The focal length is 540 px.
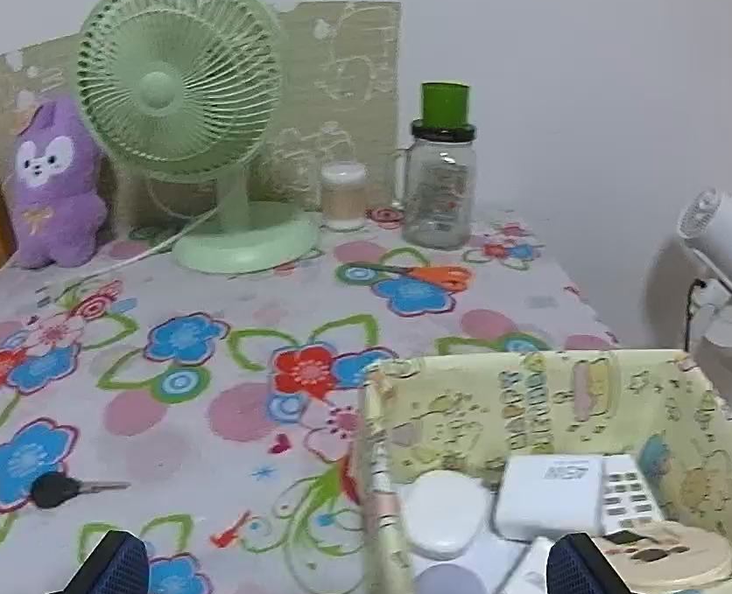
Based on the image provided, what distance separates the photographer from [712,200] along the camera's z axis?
624 millimetres

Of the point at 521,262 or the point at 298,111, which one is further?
the point at 298,111

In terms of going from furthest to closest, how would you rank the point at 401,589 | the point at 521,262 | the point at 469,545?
the point at 521,262
the point at 469,545
the point at 401,589

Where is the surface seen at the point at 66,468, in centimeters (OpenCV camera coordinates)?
(-21.1, 11.3, 32.3)

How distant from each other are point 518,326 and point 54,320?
46.1 cm

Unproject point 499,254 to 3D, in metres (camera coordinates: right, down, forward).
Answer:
(0.153, -0.052, 0.609)

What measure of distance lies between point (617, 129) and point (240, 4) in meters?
0.552

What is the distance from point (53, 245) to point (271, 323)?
33.0 cm

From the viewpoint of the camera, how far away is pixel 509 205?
75.3 cm

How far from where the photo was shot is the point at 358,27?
0.617 metres

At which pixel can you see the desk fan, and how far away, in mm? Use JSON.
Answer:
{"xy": [180, 94], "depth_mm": 431}

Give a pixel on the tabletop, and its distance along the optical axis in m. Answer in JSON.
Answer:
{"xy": [211, 422], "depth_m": 0.366}

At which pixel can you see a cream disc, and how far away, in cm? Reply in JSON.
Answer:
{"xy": [679, 554], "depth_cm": 19.6}

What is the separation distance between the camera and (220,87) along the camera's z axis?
0.434 m

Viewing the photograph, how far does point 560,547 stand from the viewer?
0.099 metres

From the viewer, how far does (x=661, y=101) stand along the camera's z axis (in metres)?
0.681

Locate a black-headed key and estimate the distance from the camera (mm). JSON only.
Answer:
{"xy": [62, 490], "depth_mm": 302}

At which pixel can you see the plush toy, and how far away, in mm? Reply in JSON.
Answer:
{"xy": [58, 186], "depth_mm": 568}

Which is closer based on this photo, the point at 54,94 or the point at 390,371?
the point at 390,371

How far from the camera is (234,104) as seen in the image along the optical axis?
44.7 cm

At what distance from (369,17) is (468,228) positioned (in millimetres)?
294

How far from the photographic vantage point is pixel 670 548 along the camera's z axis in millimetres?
205
